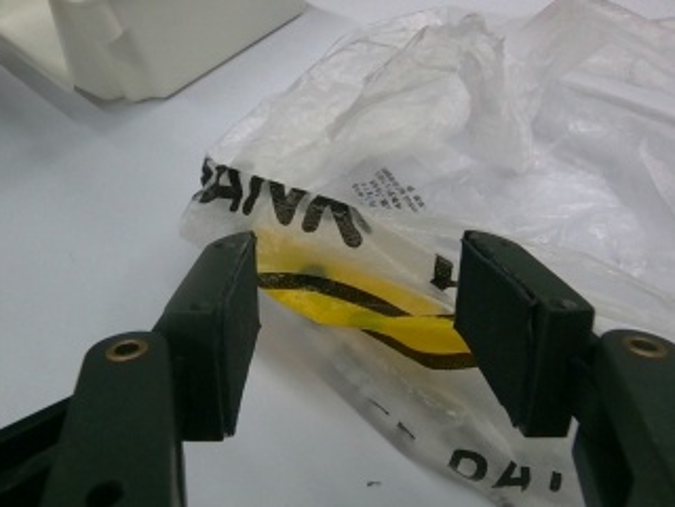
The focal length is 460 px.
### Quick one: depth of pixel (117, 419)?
Roughly 5.6 centimeters

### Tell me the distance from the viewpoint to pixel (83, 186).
Roughly 27.6 centimeters

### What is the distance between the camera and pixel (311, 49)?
Roughly 33.9 centimeters

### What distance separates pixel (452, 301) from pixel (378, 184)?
Roughly 9.9 centimeters

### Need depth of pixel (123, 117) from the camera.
Roughly 31.5 centimeters

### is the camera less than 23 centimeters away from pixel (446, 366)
Yep

